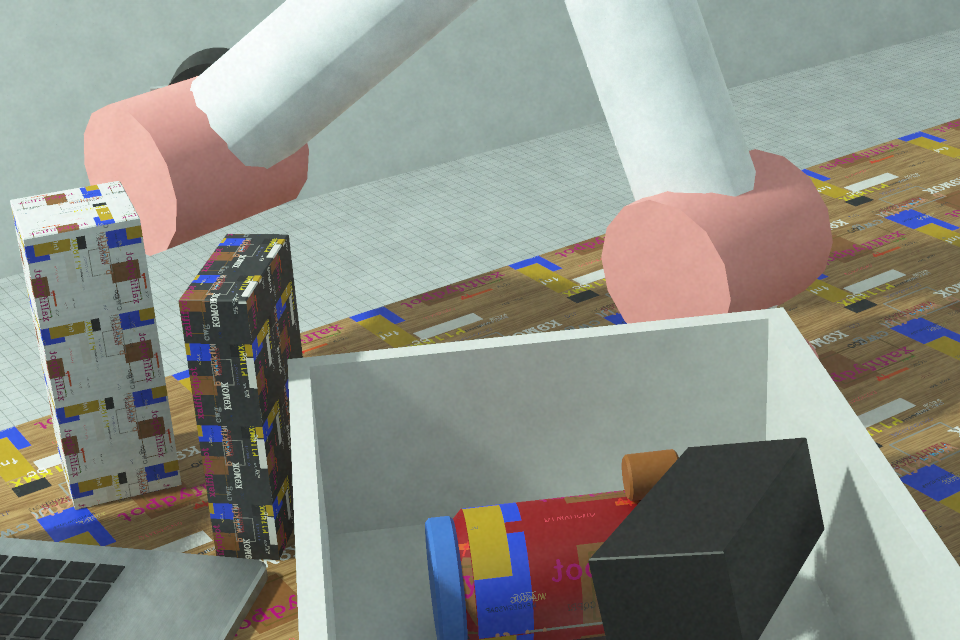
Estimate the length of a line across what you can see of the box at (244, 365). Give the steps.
Actual size ≈ 19.8 cm
Endpoints: (229, 234), (266, 559)
Size in pixels = sqrt((266 - 229)^2 + (559 - 234)^2) = 327 px
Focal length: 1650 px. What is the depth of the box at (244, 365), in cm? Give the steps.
Depth = focal length * actual size / size in pixels = 1650 * 19.8 / 327 = 99.9 cm
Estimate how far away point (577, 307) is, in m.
1.295
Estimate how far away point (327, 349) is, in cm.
125.3
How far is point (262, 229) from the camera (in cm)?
349.9
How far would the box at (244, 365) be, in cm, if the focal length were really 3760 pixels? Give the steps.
Depth = focal length * actual size / size in pixels = 3760 * 19.8 / 327 = 227.7 cm
